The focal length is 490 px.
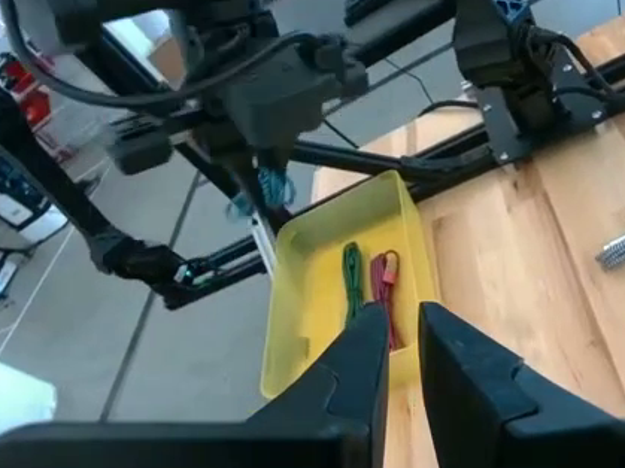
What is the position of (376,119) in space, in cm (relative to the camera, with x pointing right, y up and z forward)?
(34.1, 60.0, 252.7)

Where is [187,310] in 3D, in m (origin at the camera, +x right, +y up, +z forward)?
(-0.610, -0.379, 2.454)

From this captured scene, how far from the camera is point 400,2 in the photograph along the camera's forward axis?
2.966 feet

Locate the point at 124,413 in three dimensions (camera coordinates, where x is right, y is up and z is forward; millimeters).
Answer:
(-829, -800, 2227)

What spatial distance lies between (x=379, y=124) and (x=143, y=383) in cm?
168.1

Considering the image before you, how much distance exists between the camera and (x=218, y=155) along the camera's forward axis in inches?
12.66

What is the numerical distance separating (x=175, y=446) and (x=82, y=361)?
10.159ft

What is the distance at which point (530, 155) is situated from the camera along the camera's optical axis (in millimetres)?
556

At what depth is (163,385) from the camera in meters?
2.176

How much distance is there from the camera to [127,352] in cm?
255.3

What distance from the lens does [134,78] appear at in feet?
1.759

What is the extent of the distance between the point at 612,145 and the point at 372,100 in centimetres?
229.6

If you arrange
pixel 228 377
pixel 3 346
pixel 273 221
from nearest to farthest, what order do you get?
1. pixel 273 221
2. pixel 228 377
3. pixel 3 346

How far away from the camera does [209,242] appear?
9.114ft

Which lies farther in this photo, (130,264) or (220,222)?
(220,222)

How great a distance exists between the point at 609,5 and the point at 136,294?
279.8 cm

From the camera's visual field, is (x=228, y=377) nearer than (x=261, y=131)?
No

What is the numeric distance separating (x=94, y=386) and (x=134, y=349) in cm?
27.5

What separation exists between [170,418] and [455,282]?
1.796 metres

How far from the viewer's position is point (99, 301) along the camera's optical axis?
10.363 feet

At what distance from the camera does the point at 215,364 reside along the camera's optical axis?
2.046 m

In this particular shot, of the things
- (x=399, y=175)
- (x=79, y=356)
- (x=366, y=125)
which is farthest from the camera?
(x=79, y=356)

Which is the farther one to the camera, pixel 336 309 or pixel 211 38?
pixel 336 309
